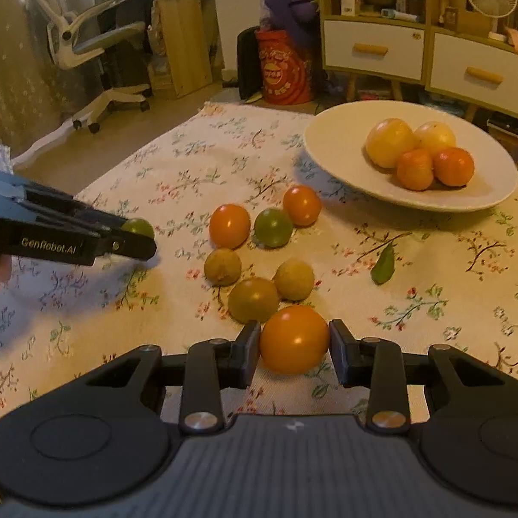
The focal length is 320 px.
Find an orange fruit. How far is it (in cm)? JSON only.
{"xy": [295, 339], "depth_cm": 12.9}
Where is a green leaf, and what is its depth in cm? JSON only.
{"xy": [384, 267], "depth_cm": 22.1}
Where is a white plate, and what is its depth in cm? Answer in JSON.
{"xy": [340, 134], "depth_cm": 31.4}
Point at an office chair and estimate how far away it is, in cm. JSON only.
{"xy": [96, 44], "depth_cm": 111.0}
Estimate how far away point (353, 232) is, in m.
0.252
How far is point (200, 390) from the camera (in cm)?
6.7
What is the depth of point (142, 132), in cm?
127.7
